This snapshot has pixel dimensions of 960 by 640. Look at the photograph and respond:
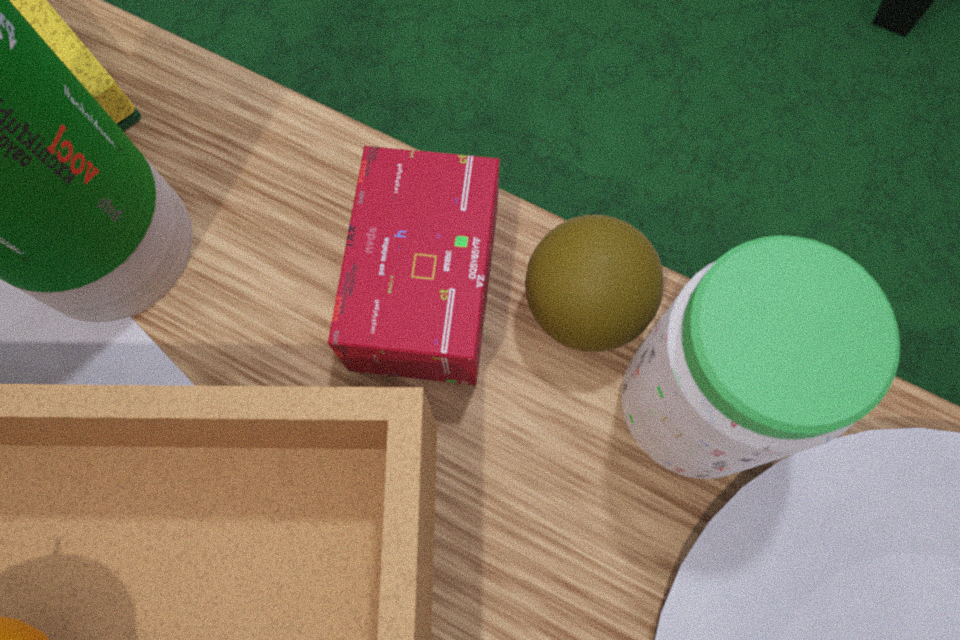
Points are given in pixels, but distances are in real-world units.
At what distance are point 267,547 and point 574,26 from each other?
120.5cm

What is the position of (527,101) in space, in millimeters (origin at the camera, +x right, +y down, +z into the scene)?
(81, -374, 1260)

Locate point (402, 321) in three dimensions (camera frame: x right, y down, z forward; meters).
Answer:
(-0.030, 0.001, 0.282)

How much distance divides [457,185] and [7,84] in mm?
155

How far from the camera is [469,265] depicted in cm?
28.9

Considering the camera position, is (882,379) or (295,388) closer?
(882,379)

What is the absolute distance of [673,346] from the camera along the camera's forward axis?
0.761ft

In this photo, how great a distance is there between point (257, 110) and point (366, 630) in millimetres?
247

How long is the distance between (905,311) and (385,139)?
1054mm

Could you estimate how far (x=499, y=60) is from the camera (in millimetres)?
1286

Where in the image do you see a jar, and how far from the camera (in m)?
(761, 359), 0.211 m

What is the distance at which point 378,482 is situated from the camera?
0.307 meters

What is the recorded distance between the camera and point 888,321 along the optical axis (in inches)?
8.44

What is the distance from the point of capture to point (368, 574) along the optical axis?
11.67 inches

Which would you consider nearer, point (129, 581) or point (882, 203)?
point (129, 581)

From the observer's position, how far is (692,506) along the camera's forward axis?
306mm

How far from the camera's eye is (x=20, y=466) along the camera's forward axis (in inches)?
12.24

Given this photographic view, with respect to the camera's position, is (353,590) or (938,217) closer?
(353,590)

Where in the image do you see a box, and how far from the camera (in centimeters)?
(417, 265), 28.9 centimeters
